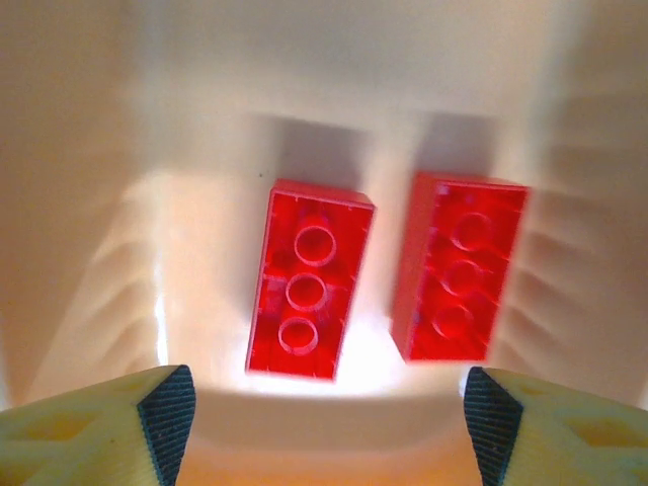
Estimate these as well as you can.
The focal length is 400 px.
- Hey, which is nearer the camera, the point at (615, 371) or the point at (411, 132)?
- Looks like the point at (615, 371).
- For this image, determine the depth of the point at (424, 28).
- 4.9 in or so.
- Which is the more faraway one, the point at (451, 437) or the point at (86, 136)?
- I think the point at (451, 437).
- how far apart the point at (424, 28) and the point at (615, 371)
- Just about 4.6 in.
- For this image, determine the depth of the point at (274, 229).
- The depth is 4.9 in.
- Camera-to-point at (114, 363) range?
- Looks like 5.3 in.
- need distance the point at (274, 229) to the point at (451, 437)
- About 5.0 in, straight-line.
